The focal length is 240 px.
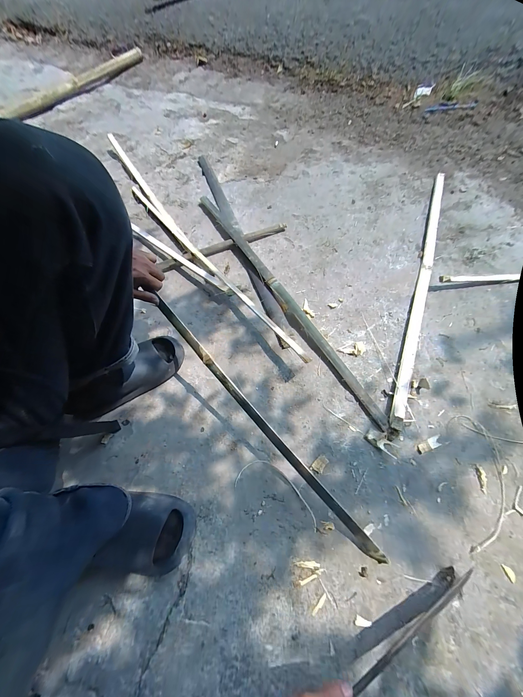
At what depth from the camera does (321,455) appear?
51.7 centimetres

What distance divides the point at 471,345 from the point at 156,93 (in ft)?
7.017

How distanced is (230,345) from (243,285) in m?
0.201

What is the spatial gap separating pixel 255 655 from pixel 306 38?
2.768 m

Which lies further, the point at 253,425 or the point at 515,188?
the point at 515,188

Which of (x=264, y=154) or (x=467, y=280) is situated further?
(x=264, y=154)

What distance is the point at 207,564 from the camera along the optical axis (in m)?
0.440

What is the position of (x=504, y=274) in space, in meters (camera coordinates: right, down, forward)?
(0.720, -0.218, 0.701)

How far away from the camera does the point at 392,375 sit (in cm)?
57.8

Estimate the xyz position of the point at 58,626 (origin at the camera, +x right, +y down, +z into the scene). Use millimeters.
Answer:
(-351, 482, 410)

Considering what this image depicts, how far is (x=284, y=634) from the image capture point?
39.4 cm

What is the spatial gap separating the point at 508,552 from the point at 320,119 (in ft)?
5.395

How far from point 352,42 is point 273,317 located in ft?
5.391

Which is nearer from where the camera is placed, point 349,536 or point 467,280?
point 349,536

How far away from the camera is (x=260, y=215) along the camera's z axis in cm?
85.2

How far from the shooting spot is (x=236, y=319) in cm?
67.6

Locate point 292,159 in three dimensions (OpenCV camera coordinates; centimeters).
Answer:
(13.6, -83.2, 104.2)

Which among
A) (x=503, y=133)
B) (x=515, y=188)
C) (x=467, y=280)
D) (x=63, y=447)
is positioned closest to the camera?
(x=63, y=447)

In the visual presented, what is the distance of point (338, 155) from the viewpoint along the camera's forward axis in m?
1.020

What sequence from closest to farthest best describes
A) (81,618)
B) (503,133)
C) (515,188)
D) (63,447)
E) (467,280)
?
(81,618), (63,447), (467,280), (515,188), (503,133)

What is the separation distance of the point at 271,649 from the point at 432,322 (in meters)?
0.765

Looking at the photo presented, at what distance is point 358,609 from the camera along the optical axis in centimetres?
40.5

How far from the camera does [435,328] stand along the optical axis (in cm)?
63.8
